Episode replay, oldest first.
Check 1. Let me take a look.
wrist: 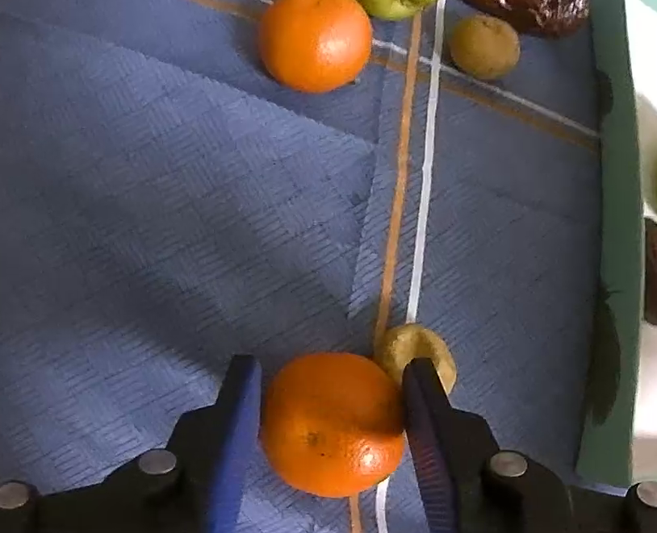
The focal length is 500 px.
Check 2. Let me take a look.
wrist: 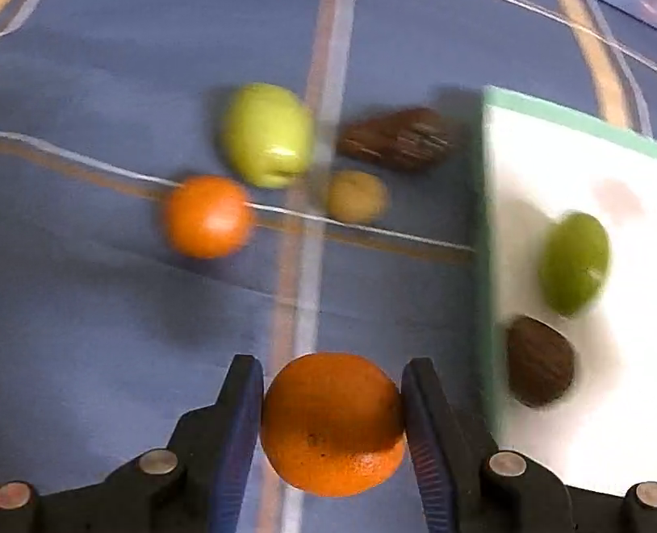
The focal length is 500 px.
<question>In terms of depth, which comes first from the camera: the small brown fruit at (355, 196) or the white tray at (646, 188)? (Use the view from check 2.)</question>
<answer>The small brown fruit.</answer>
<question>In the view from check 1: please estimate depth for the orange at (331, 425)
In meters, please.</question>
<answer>Approx. 0.11 m.</answer>
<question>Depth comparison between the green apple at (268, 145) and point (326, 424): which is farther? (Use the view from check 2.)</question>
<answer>The green apple at (268, 145).</answer>
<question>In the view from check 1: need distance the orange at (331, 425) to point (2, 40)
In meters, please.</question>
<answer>Approx. 0.16 m.</answer>
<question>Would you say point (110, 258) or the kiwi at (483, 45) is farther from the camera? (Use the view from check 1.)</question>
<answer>The kiwi at (483, 45).</answer>
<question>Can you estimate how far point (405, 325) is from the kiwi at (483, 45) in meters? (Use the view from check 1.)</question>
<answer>Approx. 0.10 m.</answer>
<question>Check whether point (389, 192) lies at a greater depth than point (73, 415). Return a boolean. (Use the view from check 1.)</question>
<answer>True</answer>
